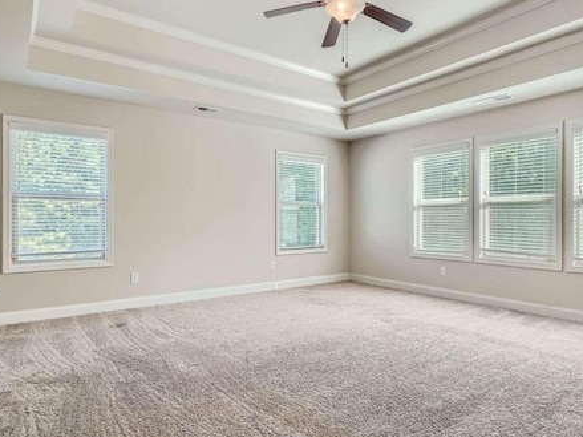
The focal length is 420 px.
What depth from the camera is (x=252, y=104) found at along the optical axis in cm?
546

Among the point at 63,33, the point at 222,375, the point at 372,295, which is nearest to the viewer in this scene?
the point at 222,375

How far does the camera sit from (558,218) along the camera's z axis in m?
4.44

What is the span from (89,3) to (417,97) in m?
3.72

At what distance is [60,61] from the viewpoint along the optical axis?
13.7 ft

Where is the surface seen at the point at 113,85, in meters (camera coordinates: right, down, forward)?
(-1.84, -1.39, 4.48)

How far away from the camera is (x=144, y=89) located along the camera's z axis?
465 cm

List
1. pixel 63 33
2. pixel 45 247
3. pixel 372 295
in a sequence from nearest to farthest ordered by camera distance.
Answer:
pixel 63 33
pixel 45 247
pixel 372 295

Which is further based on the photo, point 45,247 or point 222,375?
point 45,247

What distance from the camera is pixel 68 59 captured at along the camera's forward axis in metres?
4.23

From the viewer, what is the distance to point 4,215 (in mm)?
4475

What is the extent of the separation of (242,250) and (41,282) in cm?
242

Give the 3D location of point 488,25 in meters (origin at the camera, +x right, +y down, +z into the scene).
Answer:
(1.95, -1.90, 3.97)

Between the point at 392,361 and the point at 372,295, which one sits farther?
the point at 372,295

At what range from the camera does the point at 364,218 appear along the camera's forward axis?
7002 millimetres

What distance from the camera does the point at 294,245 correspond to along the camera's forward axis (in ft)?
21.8

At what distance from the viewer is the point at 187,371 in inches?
122

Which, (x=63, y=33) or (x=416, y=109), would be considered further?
(x=416, y=109)

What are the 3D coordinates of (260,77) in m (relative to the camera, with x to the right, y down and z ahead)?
(-0.36, -1.73, 5.13)

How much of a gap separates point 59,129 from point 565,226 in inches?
224

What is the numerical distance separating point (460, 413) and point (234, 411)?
4.30 feet

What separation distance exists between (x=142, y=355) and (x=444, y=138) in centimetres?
460

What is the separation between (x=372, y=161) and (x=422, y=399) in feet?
15.7
